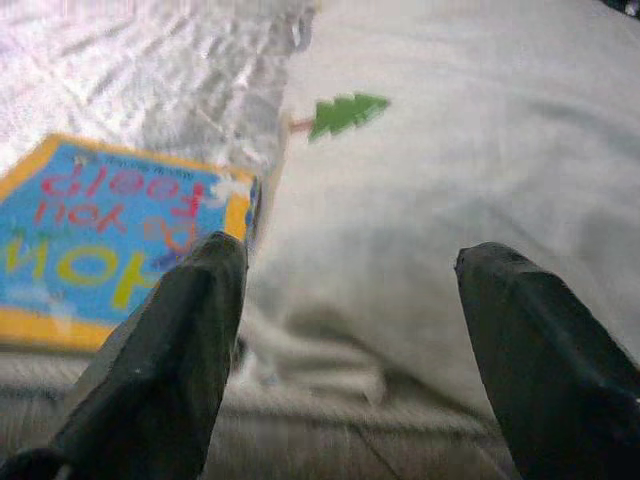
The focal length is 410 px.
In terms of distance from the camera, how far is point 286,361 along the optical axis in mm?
214

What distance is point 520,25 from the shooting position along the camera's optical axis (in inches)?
9.76

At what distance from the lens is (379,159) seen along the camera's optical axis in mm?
200

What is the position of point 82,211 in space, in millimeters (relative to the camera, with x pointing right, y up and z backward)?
(-165, 17, -283)

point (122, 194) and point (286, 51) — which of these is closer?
point (122, 194)

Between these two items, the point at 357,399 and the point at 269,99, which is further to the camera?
the point at 269,99

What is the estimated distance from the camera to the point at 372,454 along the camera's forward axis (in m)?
0.212

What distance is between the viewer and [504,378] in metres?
0.079

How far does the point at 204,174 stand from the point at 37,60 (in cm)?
28.7

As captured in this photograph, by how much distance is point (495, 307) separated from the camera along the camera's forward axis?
8.2 centimetres

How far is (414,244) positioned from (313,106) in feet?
0.383

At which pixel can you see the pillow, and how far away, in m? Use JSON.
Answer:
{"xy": [450, 170], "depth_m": 0.187}

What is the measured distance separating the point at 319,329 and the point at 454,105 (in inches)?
5.18

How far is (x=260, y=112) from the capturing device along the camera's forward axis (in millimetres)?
487

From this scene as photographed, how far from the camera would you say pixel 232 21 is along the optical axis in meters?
0.767

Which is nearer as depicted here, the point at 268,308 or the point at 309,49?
the point at 268,308

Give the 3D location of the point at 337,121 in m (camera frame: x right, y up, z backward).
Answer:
(0.009, 0.064, -0.228)

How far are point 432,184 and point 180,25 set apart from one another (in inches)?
25.85
